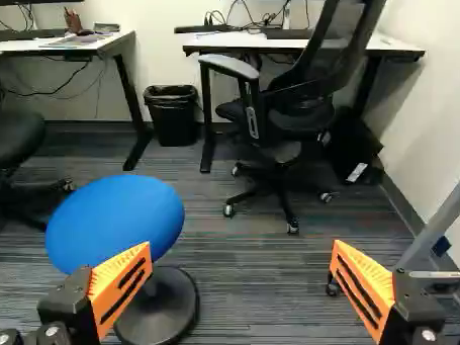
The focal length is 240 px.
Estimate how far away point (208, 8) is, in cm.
152.7
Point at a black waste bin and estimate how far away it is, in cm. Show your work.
Location: (171, 104)
Edge pixels: (170, 86), (170, 146)
Span in the image = 146 − 86 = 60 px
True span ≈ 44.8 cm
Depth = focal length × true span ÷ span in the image = 240 × 44.8 ÷ 60 = 179.2 cm
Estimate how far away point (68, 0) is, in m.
1.388
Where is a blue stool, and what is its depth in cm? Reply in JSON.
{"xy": [115, 213], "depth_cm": 56.0}
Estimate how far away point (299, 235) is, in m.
1.280
